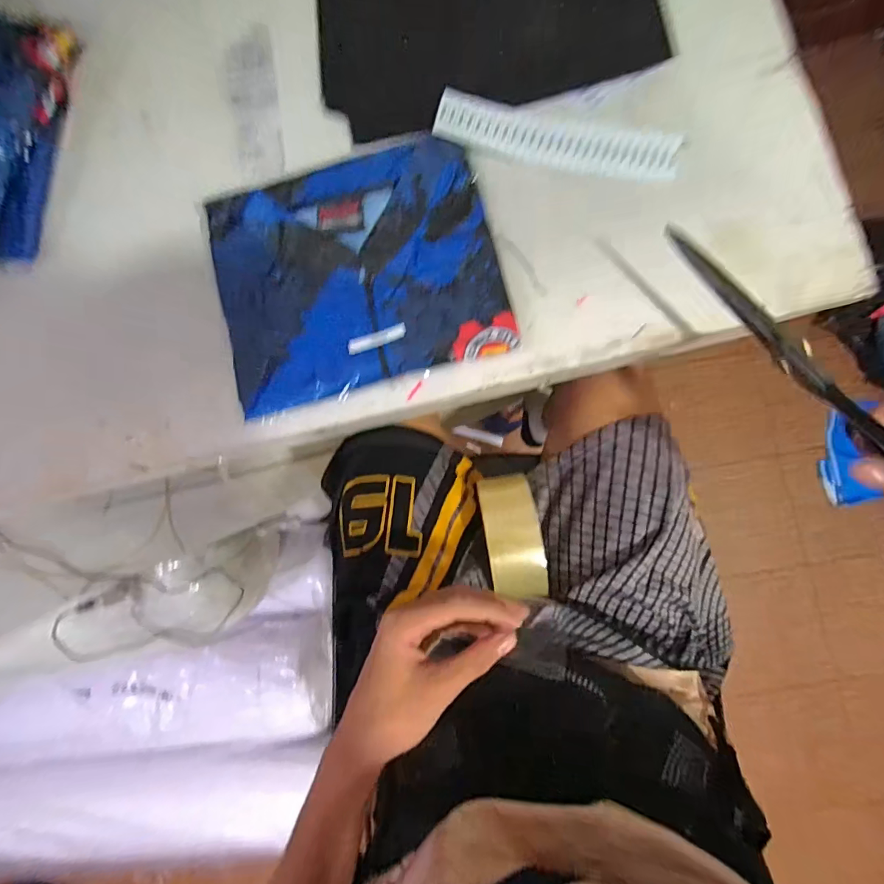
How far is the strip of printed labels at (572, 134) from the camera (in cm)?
37.1
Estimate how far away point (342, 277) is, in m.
0.349
